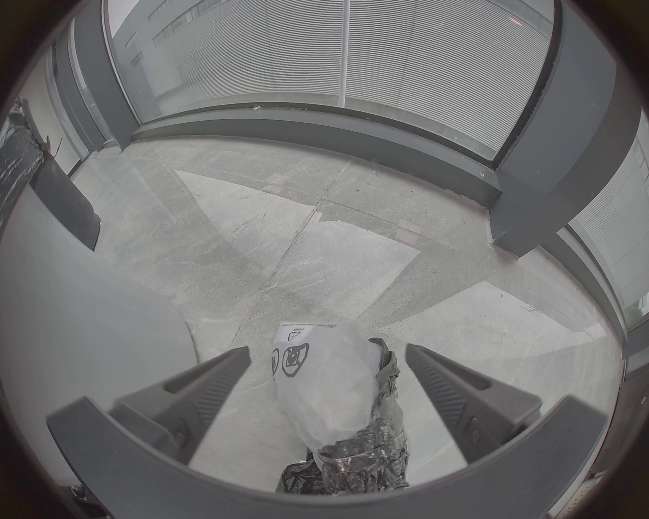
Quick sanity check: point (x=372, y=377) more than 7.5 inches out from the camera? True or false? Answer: false
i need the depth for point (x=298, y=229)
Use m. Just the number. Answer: 0.206
